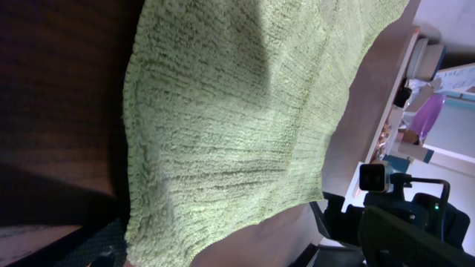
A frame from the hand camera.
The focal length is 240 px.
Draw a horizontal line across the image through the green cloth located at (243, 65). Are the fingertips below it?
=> yes
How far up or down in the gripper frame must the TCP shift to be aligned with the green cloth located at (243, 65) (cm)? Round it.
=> up by 5
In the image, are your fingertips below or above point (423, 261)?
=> above
